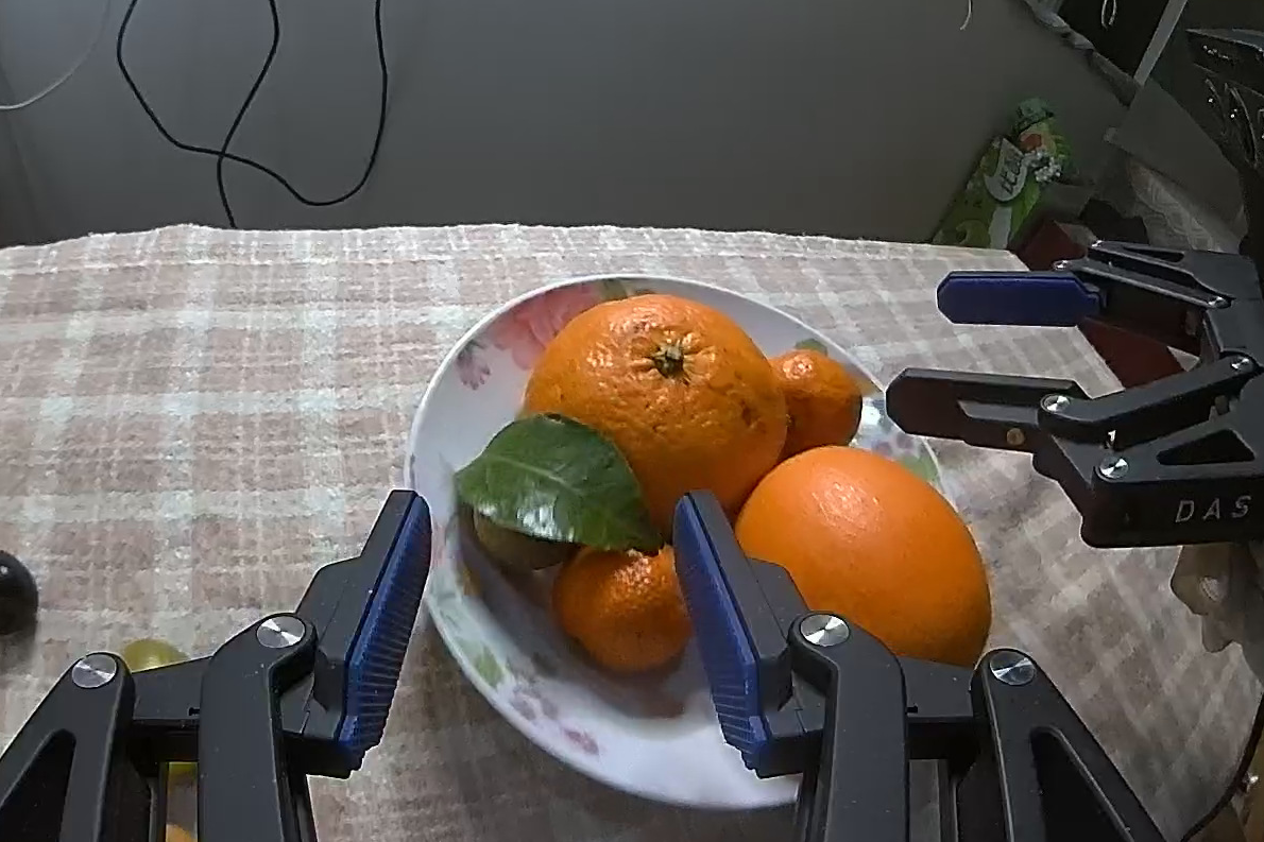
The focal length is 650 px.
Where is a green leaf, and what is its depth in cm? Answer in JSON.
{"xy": [544, 478], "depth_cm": 15.0}
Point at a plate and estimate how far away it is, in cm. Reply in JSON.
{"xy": [645, 737], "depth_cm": 13.1}
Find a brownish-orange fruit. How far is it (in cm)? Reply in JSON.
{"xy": [869, 545], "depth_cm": 12.2}
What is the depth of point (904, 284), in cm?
34.8
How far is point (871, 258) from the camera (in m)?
0.356
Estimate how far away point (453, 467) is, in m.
0.169
